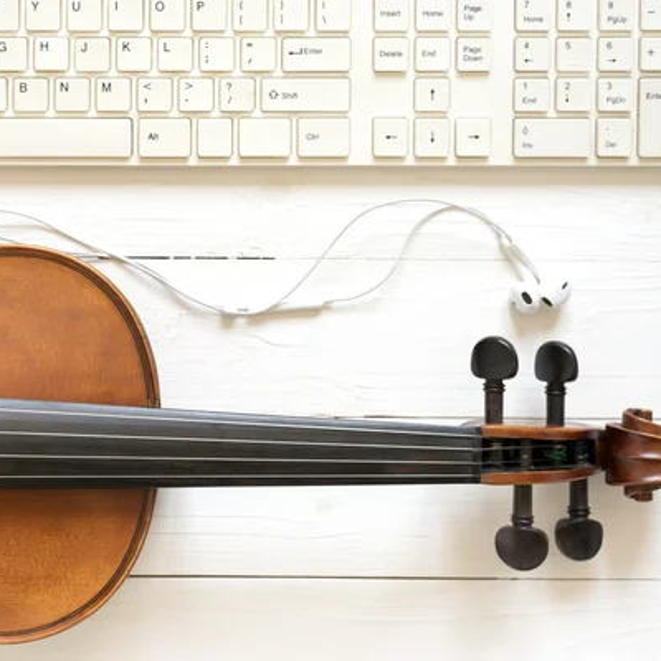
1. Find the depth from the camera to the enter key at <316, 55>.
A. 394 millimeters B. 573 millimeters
B
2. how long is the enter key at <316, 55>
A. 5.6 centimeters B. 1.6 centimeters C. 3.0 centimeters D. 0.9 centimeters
C
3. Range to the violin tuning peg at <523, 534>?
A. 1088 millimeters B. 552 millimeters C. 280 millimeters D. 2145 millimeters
B
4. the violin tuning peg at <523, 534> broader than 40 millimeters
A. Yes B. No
B
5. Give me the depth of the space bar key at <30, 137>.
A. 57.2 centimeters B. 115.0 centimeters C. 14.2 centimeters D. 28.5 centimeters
A
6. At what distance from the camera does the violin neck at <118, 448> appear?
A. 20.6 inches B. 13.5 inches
A
